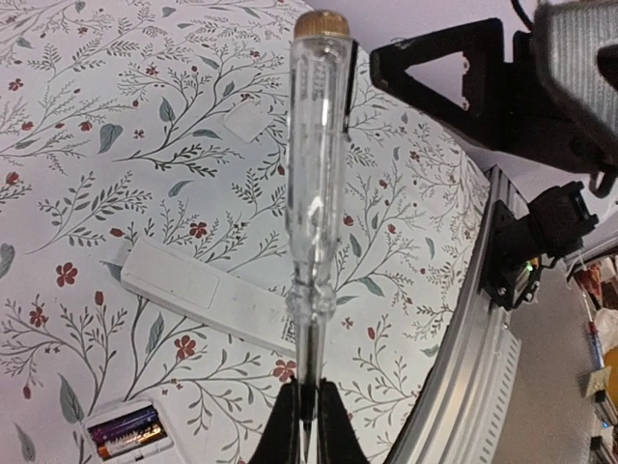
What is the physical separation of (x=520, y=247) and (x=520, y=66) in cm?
34.2

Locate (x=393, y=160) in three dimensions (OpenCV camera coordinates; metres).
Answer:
(0.109, -0.084, 0.397)

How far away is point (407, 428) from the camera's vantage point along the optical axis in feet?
0.807

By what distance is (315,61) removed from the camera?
0.062 meters

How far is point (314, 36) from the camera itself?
2.40 inches

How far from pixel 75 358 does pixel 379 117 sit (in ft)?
1.420

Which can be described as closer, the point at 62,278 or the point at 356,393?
the point at 62,278

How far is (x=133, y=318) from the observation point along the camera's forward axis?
0.629 ft

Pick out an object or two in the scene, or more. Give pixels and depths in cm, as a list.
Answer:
- exposed batteries [126,429]: 14.8 cm
- screwdriver [314,174]: 6.9 cm

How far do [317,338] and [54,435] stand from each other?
0.194 m

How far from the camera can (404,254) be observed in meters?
0.333

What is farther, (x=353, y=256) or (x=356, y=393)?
(x=353, y=256)

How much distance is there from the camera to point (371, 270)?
0.303 m

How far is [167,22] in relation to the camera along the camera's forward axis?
0.327 m

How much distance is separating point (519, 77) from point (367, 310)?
8.61 inches

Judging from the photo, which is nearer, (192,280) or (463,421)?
(192,280)

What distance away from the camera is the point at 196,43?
1.090 ft

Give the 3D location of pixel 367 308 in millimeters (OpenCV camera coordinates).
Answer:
(54, 71, 282)
